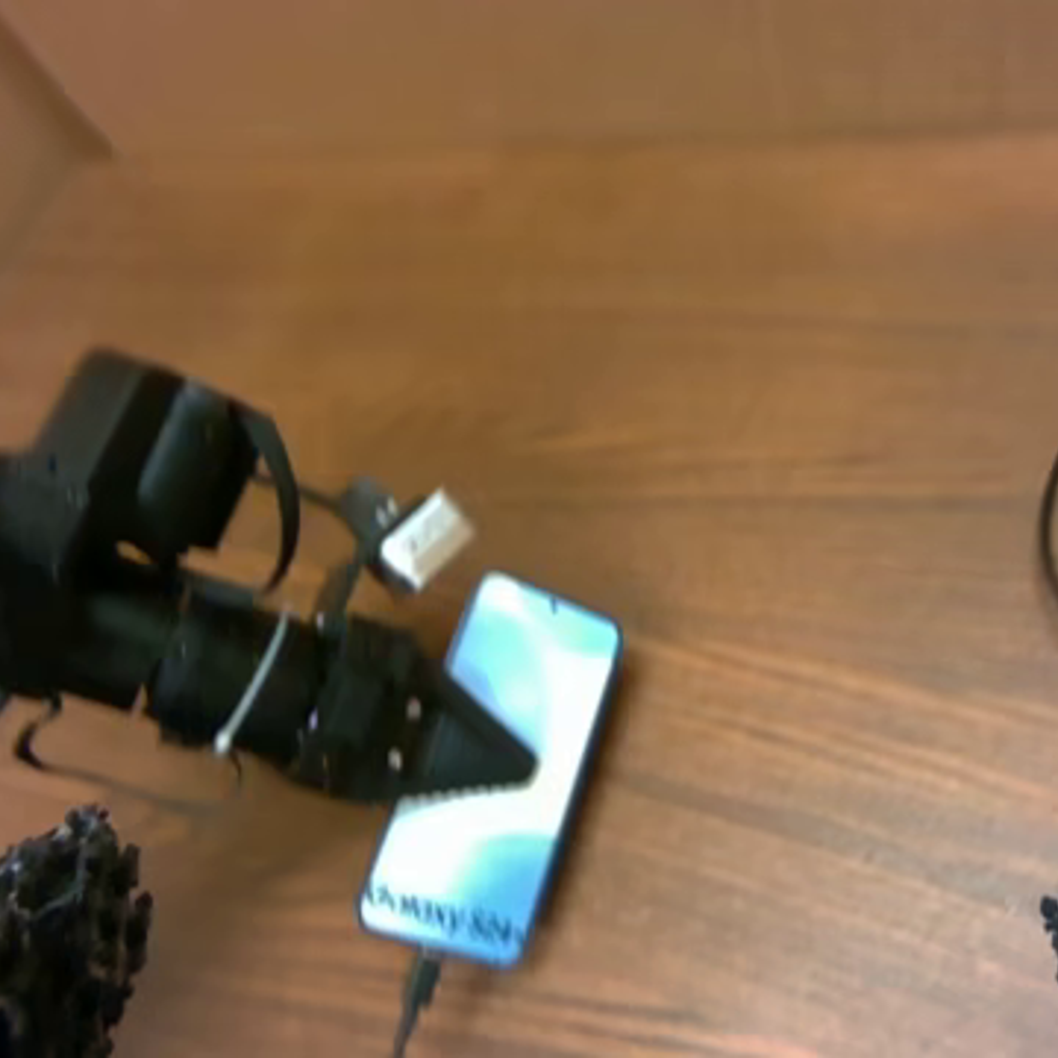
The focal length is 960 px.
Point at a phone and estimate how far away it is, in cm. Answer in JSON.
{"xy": [462, 868], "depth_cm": 42.1}
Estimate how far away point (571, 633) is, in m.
0.440
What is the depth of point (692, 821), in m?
0.442
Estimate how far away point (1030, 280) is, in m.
0.533
